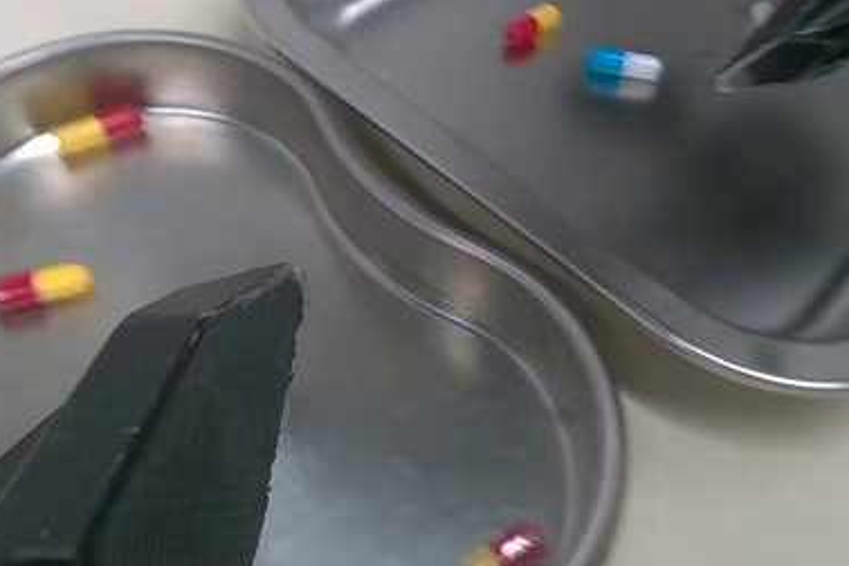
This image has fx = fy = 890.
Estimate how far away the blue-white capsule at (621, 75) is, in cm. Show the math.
Physical size ≈ 2.3 cm
Edges: (584, 67), (658, 83)
Size in the image = sqrt((658 - 584)^2 + (83 - 67)^2) = 76 px
Distance = focal length * physical size / size in the image = 890 * 2.3 / 76 = 26.9 cm
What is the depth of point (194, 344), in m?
0.074
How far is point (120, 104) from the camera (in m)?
0.225
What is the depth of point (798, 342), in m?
0.176
